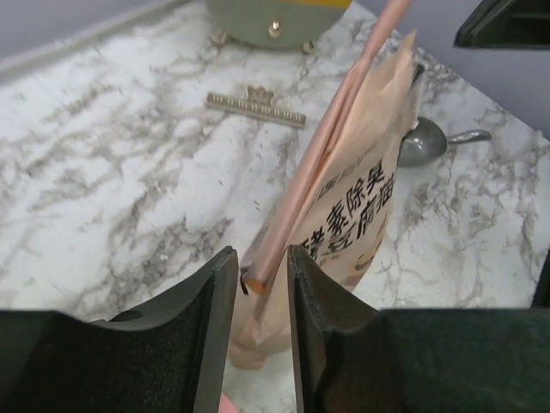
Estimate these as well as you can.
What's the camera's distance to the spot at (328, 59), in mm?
592 mm.
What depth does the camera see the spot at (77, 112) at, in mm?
428 mm.
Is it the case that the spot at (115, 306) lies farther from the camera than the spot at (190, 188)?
No.
